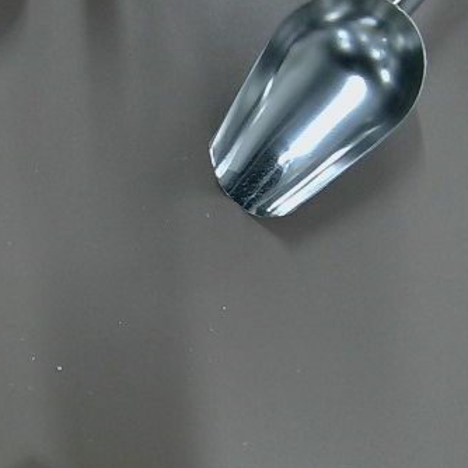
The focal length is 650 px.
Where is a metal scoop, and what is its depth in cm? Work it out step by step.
Pixel: (335, 80)
Edges: (302, 6), (408, 112)
Apparent span = √((408 − 302)² + (112 − 6)²) = 150 px
Real span ≈ 9.4 cm
Distance from the camera = focal length × real span / apparent span = 650 × 9.4 / 150 = 40.7 cm
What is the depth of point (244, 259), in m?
0.432
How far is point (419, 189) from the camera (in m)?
0.420
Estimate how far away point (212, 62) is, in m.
0.454
